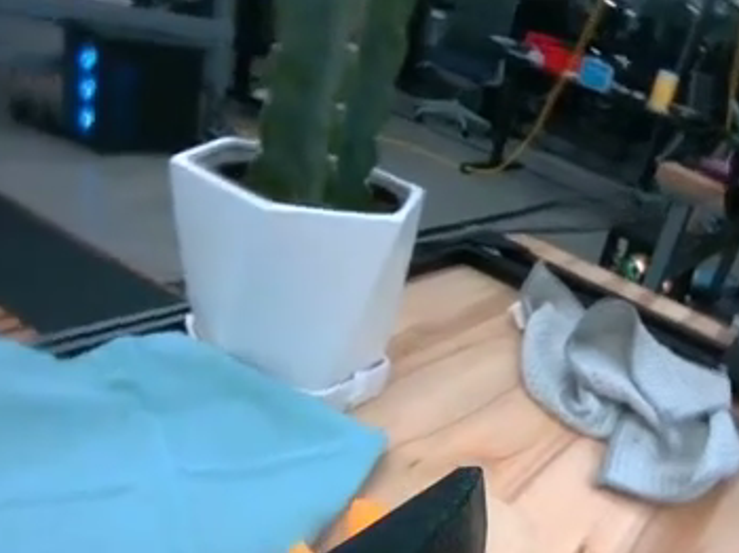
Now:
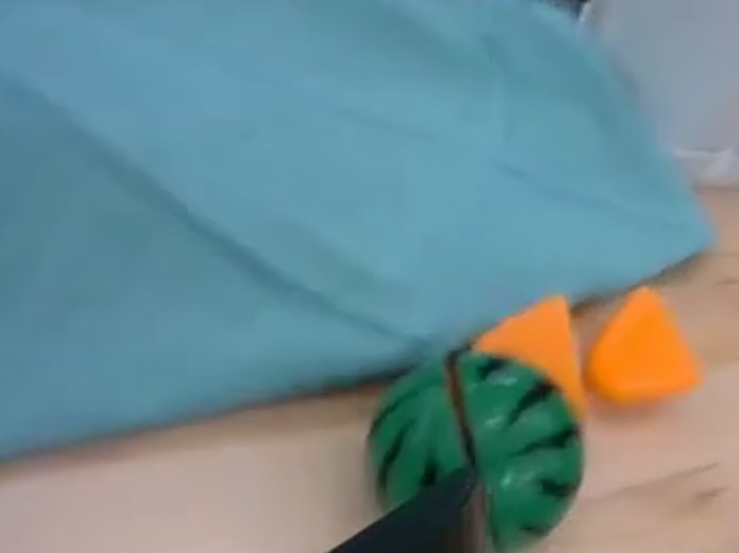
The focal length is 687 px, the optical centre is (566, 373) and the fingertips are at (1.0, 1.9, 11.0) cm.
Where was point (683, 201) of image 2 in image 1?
[346, 425]
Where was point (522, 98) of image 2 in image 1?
[175, 413]
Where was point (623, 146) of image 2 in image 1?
[278, 409]
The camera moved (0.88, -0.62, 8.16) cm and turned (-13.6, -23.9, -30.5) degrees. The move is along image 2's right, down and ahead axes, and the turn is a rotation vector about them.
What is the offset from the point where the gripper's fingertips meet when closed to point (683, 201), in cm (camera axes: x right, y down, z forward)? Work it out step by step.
Same point in image 1: (346, 425)
Lens distortion: small
Corrected for the turn = (346, 425) rotated by (13.6, 23.9, 30.5) degrees = (674, 225)
Disparity in y = 225 - 201 = 24 px
Pixels from centre = 225 - 373 = -148 px
Depth = (focal length * move down - pixels from centre * move ahead) / disparity = (687 * (-0.62) - (-148) * 8.16) / 24 = (-425.94 - (-1207.68)) / 24 = 781.74 / 24 = 32.6 cm
Right of the camera = (x - centre x) * depth / focal length = (683 - 566) * 32.6 / 687 = 5.6 cm
Down from the camera = (y - centre y) * depth / focal length = (201 - 373) * 32.6 / 687 = -8.2 cm
Offset = (right, down, depth) - fingertips = (5.6, -8.2, 32.6) - (1.0, 1.9, 11.0) = (4.6, -10.1, 21.6) cm
Between the fingers? no
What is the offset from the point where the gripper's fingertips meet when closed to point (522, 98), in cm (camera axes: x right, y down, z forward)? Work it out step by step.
Same point in image 1: (175, 413)
Lens distortion: small
Corrected for the turn = (175, 413) rotated by (13.6, 23.9, 30.5) degrees = (549, 142)
Disparity in y = 142 - 98 = 44 px
Pixels from centre = 142 - 373 = -231 px
Depth = (focal length * move down - pixels from centre * move ahead) / disparity = (687 * (-0.62) - (-231) * 8.16) / 44 = (-425.94 - (-1884.96)) / 44 = 1459.02 / 44 = 33.2 cm
Right of the camera = (x - centre x) * depth / focal length = (522 - 566) * 33.2 / 687 = -2.1 cm
Down from the camera = (y - centre y) * depth / focal length = (98 - 373) * 33.2 / 687 = -13.3 cm
Offset = (right, down, depth) - fingertips = (-2.1, -13.3, 33.2) - (1.0, 1.9, 11.0) = (-3.1, -15.2, 22.2) cm
Between the fingers? no
